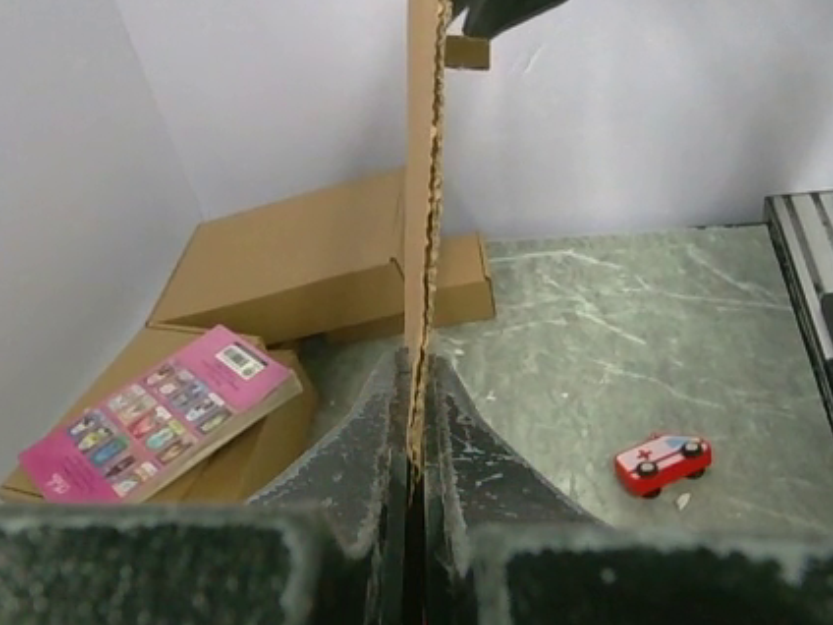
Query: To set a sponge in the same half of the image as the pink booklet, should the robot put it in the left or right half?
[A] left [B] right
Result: A
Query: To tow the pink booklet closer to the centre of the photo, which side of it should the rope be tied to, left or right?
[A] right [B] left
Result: A
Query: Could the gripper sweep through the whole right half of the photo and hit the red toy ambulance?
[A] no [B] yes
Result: B
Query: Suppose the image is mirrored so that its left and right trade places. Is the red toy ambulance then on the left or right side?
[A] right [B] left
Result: B
